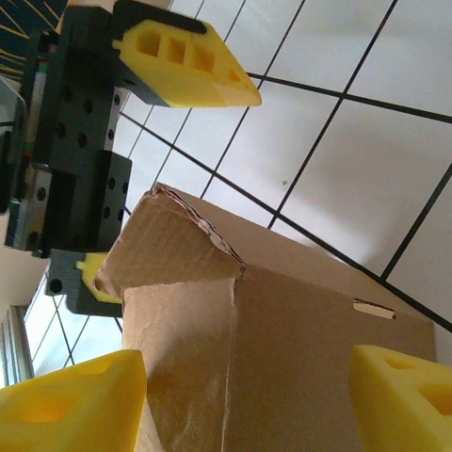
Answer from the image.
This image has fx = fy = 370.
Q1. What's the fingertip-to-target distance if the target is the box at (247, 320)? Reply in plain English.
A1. The gap from the gripper tips to the box at (247, 320) is around 1.6 cm.

